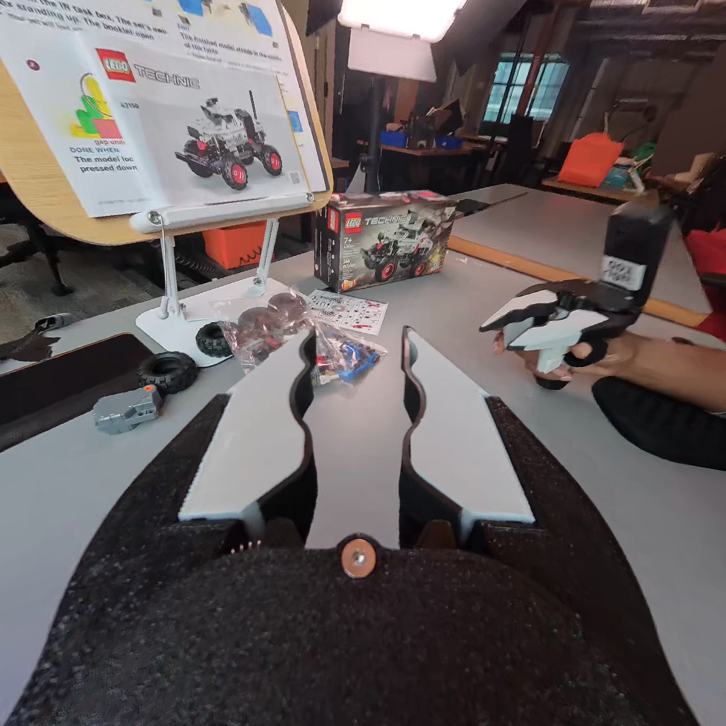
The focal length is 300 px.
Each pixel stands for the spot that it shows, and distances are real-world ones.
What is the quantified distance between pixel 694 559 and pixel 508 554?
0.34 m

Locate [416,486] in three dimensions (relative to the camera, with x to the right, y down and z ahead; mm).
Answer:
(13, 29, 72)

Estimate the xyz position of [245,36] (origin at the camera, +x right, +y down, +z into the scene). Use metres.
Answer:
(-0.129, -0.359, 0.335)

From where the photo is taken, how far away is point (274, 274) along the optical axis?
58.1 centimetres

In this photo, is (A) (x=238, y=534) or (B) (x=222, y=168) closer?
(A) (x=238, y=534)

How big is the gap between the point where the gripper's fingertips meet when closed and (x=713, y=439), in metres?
0.43

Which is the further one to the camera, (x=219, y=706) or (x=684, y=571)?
(x=684, y=571)

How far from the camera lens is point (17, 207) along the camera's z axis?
3.606 ft

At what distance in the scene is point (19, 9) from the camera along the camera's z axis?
21.8cm

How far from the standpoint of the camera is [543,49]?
4.45m

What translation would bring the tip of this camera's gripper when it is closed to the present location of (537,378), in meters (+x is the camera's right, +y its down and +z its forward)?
(0.226, 0.034, 0.242)

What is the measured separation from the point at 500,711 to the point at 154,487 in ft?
0.23

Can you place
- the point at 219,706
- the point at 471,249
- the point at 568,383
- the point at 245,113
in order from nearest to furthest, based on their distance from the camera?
the point at 219,706
the point at 245,113
the point at 568,383
the point at 471,249

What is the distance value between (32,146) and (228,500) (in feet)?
1.09

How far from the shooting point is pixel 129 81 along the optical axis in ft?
0.85

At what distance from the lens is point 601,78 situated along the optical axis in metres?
4.50

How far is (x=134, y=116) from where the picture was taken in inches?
10.41

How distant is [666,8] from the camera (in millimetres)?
4004

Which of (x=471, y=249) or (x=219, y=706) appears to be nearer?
(x=219, y=706)

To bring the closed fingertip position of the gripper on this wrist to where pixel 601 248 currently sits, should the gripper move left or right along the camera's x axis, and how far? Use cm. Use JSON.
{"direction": "right", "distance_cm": 64.3}

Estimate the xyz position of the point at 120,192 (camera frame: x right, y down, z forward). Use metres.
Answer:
(-0.211, -0.148, 0.265)

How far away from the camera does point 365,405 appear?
348 millimetres

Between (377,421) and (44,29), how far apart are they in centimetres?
41.4

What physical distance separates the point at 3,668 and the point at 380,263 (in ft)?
1.87

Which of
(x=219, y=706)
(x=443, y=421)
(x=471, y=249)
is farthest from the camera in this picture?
(x=471, y=249)

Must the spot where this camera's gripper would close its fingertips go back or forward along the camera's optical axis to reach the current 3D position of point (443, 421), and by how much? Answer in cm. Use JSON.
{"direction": "back", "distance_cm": 6.8}

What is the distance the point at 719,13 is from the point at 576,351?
7060mm
